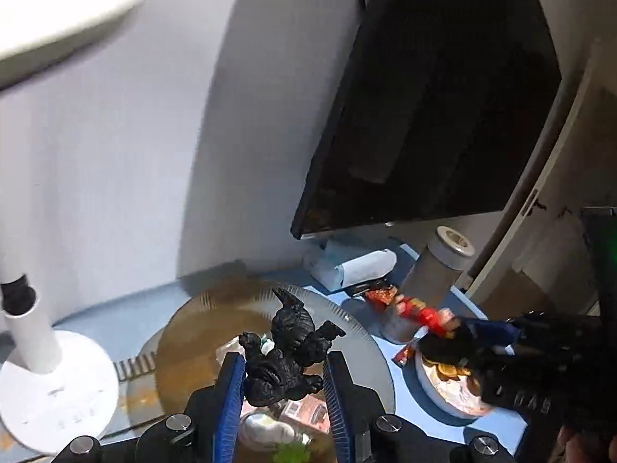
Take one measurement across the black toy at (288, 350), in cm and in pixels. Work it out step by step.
Real size: about 4.2 cm
Edges: (251, 404), (311, 319)
Size in pixels = sqrt((311 - 251)^2 + (404 - 319)^2) = 104 px
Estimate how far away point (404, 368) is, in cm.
48.1
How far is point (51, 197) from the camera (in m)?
0.260
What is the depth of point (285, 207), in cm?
48.4
